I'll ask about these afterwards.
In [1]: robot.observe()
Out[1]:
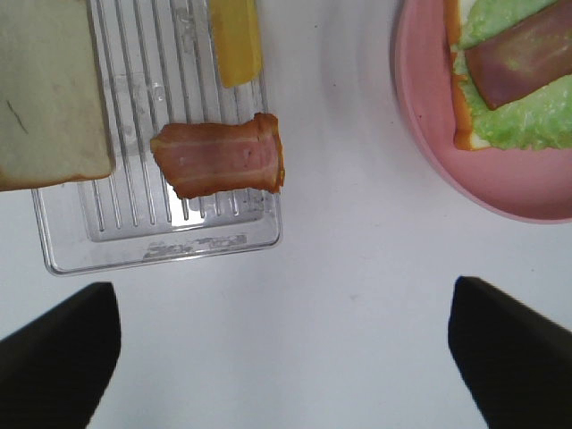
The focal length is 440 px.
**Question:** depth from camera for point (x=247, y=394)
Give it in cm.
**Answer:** 31.7

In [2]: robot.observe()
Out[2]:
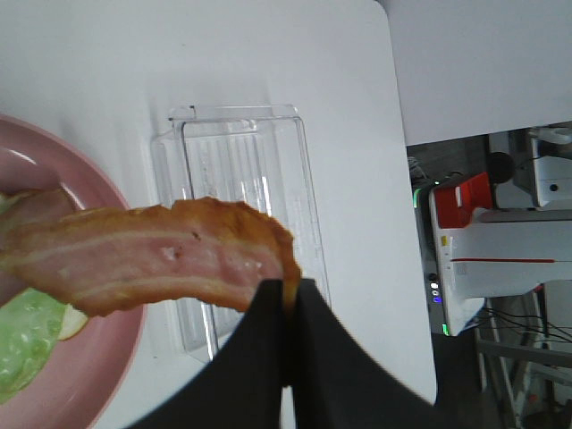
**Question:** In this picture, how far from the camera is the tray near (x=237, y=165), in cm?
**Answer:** 40.6

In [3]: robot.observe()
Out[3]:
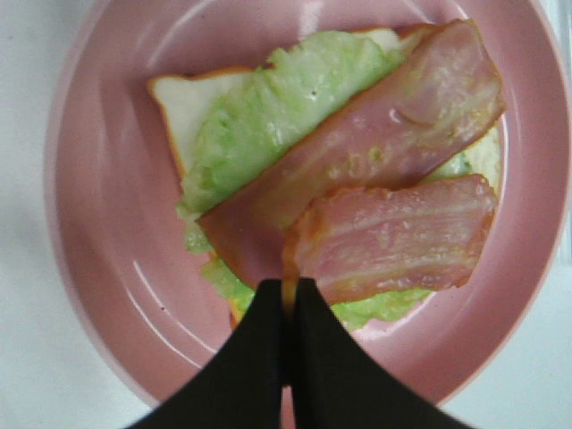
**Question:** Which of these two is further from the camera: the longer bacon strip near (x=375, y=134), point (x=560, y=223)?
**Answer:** point (x=560, y=223)

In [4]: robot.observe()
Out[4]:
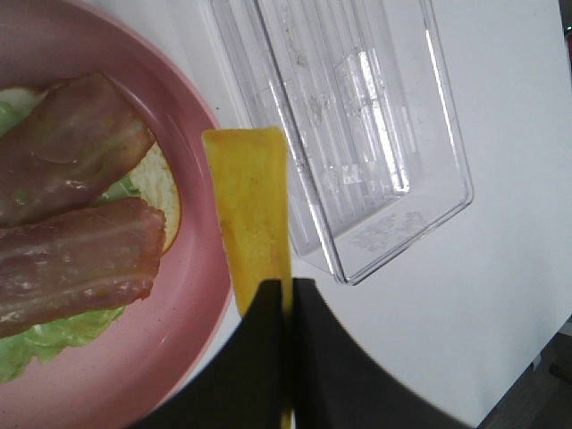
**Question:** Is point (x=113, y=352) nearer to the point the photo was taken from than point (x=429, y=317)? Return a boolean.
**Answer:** True

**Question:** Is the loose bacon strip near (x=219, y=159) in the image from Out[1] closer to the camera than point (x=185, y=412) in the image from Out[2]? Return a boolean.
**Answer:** False

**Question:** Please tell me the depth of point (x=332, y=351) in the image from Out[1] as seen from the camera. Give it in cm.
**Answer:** 32.0

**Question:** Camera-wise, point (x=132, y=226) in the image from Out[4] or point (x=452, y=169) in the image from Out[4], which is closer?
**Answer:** point (x=132, y=226) in the image from Out[4]

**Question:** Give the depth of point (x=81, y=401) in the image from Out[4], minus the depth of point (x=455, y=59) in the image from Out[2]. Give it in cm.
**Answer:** -37.3

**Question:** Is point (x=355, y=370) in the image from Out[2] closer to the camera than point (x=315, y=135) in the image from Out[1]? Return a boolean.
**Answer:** True

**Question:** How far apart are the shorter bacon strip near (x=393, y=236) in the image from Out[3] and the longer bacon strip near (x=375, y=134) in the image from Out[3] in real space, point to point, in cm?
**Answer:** 3.7

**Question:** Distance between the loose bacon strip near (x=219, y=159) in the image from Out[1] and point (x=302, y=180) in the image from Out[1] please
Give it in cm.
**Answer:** 5.9

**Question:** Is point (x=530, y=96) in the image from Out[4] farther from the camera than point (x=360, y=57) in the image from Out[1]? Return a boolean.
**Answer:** True

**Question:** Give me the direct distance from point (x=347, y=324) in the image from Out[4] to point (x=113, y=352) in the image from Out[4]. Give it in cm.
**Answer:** 16.8

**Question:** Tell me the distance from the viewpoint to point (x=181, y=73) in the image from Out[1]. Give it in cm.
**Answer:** 28.7

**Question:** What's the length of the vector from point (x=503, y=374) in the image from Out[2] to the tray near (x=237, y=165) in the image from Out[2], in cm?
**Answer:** 244.6

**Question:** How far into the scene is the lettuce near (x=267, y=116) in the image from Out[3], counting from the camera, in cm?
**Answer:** 14.5

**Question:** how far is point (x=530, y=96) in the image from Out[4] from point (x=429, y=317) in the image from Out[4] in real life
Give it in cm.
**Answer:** 25.1

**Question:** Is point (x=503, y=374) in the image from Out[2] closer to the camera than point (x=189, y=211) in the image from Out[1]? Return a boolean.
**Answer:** False

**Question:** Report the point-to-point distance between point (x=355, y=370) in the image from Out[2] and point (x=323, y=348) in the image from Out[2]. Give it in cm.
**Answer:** 0.9

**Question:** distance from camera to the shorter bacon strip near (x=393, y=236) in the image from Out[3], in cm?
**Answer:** 15.7

